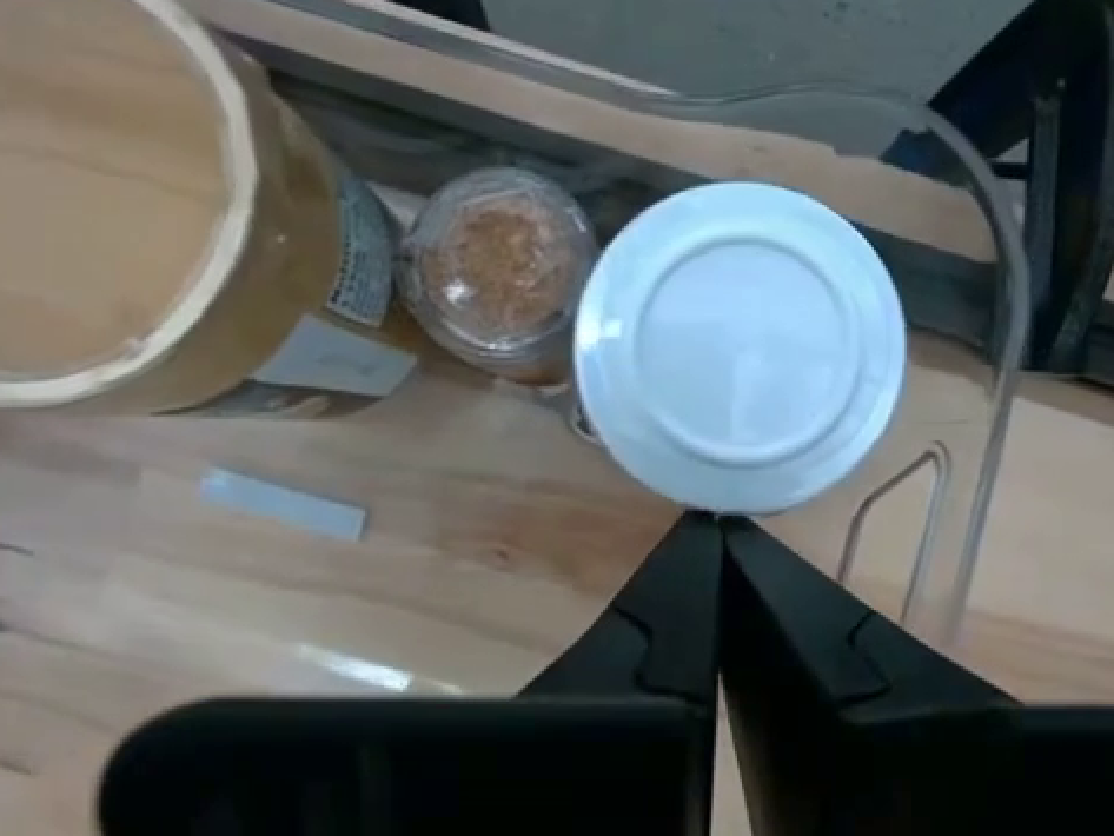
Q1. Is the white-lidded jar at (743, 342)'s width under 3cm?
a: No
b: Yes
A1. a

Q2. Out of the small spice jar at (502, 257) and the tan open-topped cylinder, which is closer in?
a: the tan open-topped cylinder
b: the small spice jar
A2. a

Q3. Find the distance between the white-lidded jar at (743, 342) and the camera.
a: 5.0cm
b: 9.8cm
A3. b

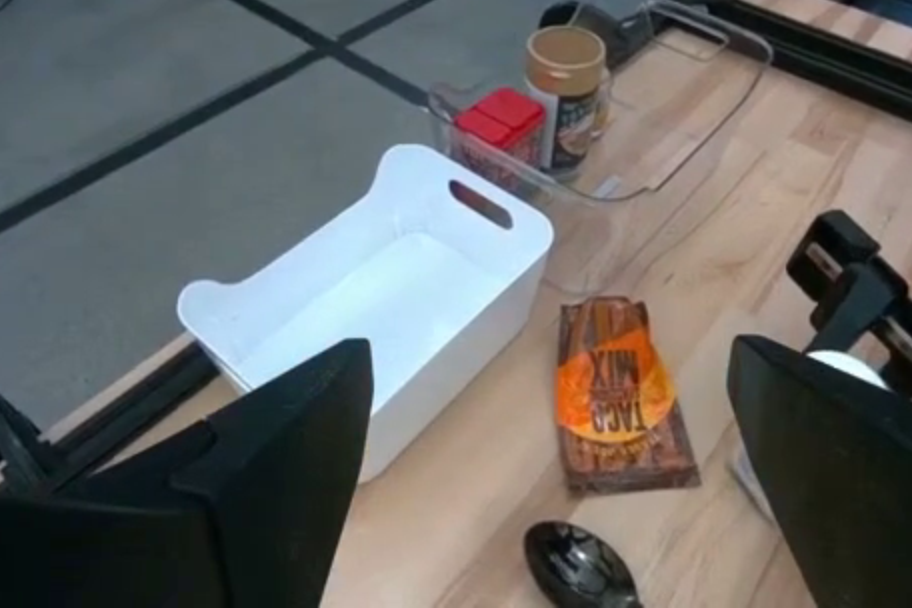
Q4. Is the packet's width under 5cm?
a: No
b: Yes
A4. a

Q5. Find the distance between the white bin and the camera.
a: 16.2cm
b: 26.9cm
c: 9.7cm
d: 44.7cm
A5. d

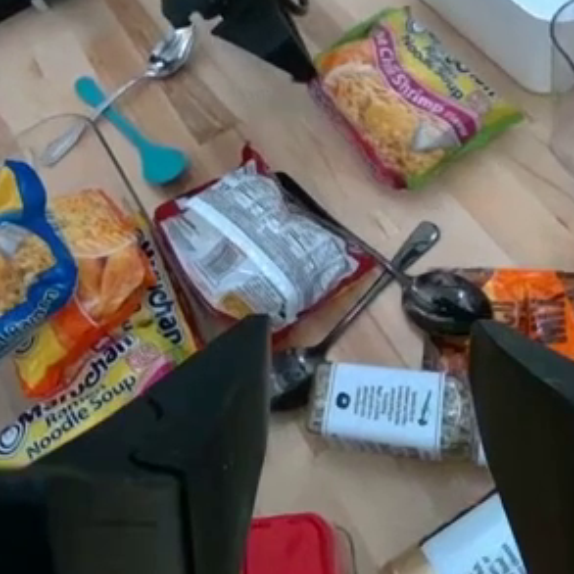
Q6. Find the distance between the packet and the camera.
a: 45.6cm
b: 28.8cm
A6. a

